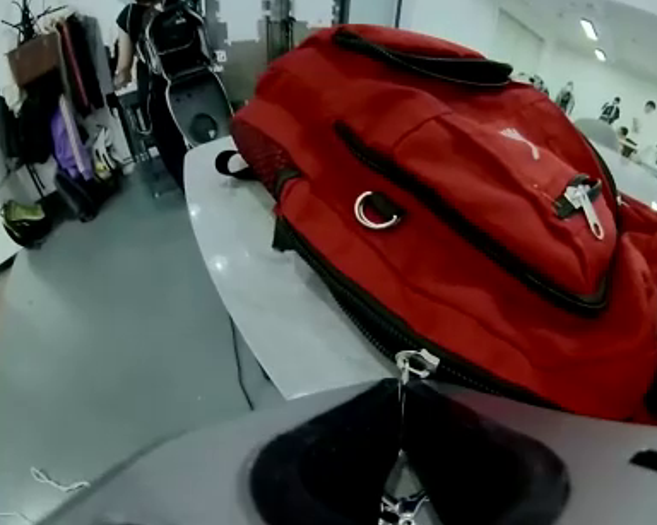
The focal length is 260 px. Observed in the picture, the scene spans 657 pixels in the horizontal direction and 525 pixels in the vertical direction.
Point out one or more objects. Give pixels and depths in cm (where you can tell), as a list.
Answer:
- person (149, 9)
- slider (414, 365): 11.5 cm
- red backpack (483, 231): 12.3 cm

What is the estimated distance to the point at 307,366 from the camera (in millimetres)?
125

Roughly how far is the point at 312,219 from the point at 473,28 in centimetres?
530.5

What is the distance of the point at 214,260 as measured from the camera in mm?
184

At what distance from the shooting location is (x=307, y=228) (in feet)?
0.516

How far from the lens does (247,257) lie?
181 millimetres

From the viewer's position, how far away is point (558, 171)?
0.404 feet

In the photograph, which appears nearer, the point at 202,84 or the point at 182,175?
the point at 202,84

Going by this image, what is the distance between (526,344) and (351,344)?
8.7cm

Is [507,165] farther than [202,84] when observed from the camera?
No

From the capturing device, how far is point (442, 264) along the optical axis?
13.5cm

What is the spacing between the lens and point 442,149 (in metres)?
0.136

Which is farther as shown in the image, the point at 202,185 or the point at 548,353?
the point at 202,185

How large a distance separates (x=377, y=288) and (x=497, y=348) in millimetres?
65

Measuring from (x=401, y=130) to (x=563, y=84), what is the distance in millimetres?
8507

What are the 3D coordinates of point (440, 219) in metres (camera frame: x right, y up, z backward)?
(0.066, 0.026, -0.143)

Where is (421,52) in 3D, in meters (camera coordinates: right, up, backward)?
(0.060, 0.156, -0.149)

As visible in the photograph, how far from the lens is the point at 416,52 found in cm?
14.9
